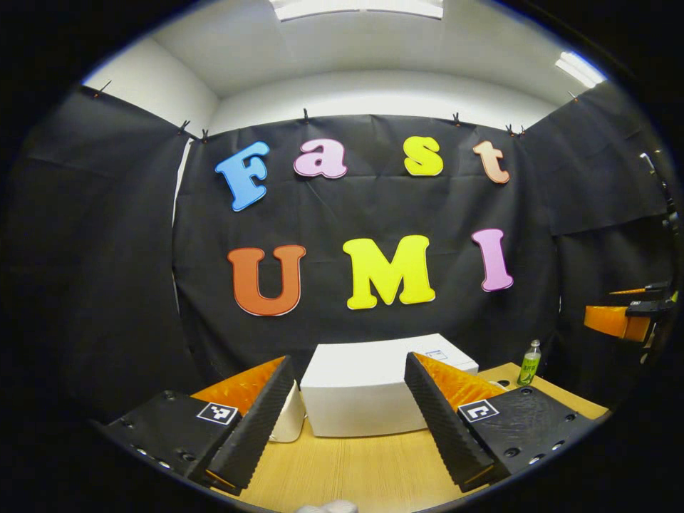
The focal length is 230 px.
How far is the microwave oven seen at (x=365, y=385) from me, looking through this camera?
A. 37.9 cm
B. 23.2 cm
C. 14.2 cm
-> A
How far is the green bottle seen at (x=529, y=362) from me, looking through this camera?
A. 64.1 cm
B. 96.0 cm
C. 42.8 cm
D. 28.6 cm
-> C
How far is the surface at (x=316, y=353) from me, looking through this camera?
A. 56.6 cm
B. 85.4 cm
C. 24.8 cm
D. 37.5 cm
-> A
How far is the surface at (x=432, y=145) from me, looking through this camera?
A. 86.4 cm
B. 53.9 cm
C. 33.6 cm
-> A
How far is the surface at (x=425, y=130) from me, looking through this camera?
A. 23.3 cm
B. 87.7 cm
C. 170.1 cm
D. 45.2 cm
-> B
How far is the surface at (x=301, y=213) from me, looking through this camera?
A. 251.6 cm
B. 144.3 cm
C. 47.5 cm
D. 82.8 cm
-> D
